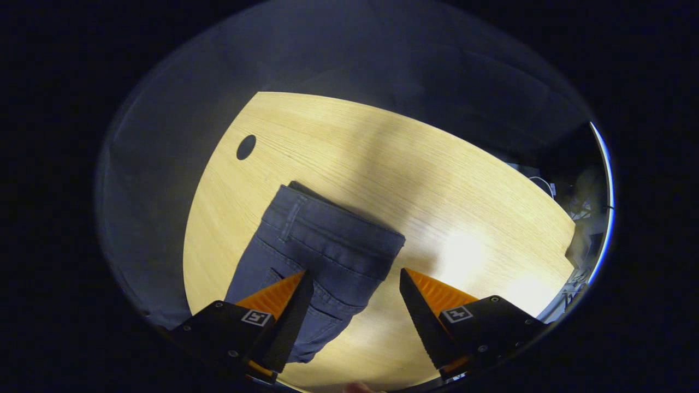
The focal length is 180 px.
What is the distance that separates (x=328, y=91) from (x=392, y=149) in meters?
0.401

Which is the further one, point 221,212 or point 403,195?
point 221,212

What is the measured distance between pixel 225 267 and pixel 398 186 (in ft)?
1.066

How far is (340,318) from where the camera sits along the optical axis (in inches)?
6.08

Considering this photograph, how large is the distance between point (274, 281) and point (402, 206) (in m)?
0.188

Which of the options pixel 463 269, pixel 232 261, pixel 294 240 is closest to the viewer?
pixel 463 269

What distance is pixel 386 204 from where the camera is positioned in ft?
0.586

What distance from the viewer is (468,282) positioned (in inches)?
5.28

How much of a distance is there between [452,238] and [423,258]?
1.48 inches

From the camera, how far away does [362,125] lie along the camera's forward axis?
0.207m

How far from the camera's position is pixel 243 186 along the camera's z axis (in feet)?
0.814

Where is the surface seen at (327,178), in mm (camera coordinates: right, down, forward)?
(-27, -30, 204)

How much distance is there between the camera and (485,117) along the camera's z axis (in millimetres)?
438

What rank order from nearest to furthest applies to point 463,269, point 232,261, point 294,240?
point 463,269 < point 294,240 < point 232,261

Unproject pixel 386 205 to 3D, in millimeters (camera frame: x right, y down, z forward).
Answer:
(37, 5, 178)

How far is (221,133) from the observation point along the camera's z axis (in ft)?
0.948

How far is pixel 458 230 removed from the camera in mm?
151

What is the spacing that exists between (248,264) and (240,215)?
8.8 centimetres

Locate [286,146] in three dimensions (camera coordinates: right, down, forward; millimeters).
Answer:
(-95, -93, 237)

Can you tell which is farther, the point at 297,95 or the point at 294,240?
the point at 297,95

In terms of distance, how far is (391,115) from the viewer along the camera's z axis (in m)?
0.199

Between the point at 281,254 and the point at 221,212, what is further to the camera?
the point at 221,212

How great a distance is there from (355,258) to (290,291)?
0.257ft
